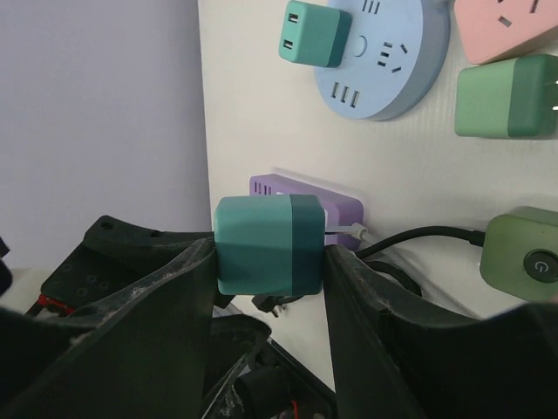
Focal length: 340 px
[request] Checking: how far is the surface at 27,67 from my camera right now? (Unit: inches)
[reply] 19.2
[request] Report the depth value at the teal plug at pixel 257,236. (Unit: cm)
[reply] 13.5
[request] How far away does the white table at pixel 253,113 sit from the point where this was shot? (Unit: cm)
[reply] 45.4
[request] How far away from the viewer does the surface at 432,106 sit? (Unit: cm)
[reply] 24.4
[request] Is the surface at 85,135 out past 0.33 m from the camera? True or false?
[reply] True
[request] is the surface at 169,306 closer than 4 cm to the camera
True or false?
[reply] False
